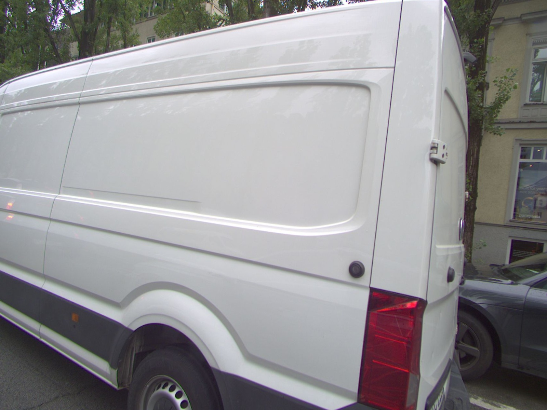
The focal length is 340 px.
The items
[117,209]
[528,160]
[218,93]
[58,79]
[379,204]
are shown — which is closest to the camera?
[379,204]

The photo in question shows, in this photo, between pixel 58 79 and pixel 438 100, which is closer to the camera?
pixel 438 100

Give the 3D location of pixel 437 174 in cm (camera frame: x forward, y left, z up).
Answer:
(122, -60, 11)

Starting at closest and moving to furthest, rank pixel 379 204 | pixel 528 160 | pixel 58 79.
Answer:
pixel 379 204 → pixel 58 79 → pixel 528 160

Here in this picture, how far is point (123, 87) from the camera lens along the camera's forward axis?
2.41 meters

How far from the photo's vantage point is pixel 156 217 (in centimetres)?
199

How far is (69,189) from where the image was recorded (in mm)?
2570

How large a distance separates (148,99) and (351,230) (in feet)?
5.25

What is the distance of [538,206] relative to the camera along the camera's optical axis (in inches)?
494

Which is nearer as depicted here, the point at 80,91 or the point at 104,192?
the point at 104,192

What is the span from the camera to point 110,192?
7.50 feet

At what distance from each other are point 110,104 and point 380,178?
6.59ft

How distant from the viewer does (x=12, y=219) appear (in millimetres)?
2916

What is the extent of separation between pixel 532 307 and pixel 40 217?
4.42 m

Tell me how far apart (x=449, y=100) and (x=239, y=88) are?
3.04 feet

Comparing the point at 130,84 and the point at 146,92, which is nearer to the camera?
the point at 146,92

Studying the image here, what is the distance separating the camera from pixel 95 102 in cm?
257

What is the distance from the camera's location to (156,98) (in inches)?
85.7

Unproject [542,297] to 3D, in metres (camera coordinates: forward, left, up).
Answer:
(3.20, -2.63, -0.87)

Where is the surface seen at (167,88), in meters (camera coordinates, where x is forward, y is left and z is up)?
(2.15, 0.66, 0.70)

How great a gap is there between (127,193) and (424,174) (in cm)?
179

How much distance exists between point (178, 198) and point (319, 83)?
0.99m

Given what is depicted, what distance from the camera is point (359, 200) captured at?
1.19 meters
